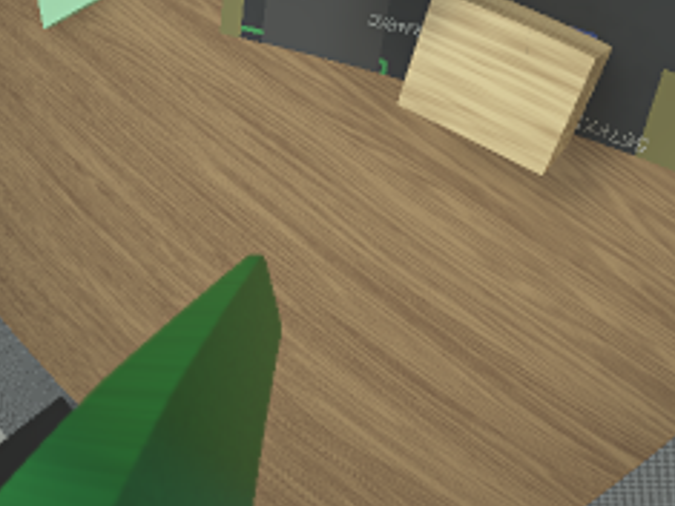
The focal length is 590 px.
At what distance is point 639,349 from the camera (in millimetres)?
272

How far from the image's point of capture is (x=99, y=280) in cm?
52.8

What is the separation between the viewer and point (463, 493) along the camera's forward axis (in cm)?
38.7

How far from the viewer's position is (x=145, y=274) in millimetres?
478

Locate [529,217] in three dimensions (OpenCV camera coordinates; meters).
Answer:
(0.093, -0.018, 0.277)

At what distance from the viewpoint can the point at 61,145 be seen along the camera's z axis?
47.7cm

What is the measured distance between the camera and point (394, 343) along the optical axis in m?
0.360

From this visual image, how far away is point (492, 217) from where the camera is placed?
289 millimetres

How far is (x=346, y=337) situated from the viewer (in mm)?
380
